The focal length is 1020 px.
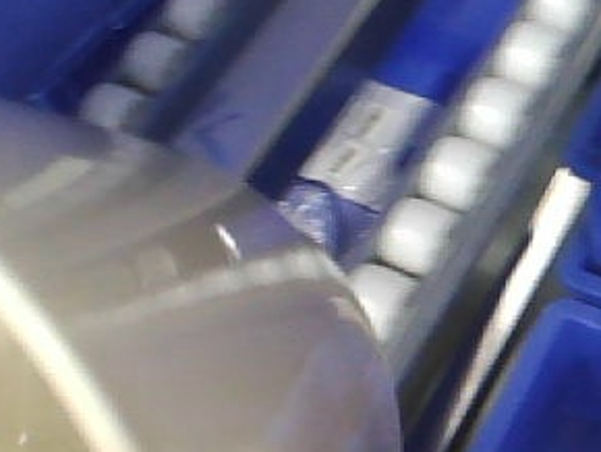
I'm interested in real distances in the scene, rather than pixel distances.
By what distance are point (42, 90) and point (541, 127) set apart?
0.241 m

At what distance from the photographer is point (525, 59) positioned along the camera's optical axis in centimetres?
46.0

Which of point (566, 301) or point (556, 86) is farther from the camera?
point (566, 301)

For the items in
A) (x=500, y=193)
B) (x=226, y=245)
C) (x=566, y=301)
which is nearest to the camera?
(x=226, y=245)

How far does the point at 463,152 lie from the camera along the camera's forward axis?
0.441 metres

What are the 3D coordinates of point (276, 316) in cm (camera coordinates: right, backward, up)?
(-0.2, -10.9, -1.0)

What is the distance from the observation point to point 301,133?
45.8cm

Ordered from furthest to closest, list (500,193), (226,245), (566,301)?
(566,301)
(500,193)
(226,245)

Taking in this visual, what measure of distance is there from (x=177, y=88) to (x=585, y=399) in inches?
19.53

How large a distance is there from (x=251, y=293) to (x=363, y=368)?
0.071ft

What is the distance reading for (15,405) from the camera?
0.160 m

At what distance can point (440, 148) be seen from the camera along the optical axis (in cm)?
44.6

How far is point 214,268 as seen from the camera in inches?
4.16

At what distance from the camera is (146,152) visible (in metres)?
0.128

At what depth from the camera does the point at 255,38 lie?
0.466 metres

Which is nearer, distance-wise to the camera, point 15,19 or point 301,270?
point 301,270

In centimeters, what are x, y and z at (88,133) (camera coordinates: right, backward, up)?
(-2.6, -12.8, 1.1)

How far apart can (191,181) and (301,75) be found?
12.98 inches

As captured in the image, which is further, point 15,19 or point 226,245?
point 15,19

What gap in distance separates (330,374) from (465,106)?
358 mm

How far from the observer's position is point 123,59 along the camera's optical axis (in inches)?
20.85

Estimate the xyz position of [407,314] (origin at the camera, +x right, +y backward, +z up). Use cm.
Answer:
(4.3, -40.9, -3.5)
